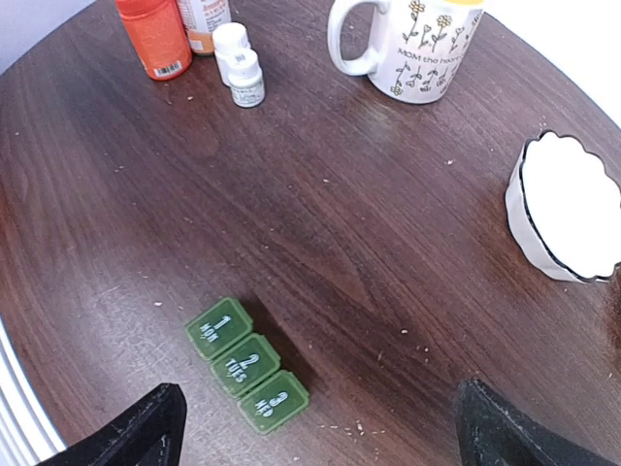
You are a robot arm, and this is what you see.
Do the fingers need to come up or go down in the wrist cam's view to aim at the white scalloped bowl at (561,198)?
Up
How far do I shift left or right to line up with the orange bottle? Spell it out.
Fifteen centimetres left
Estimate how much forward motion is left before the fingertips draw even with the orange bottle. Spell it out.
Twenty-two centimetres
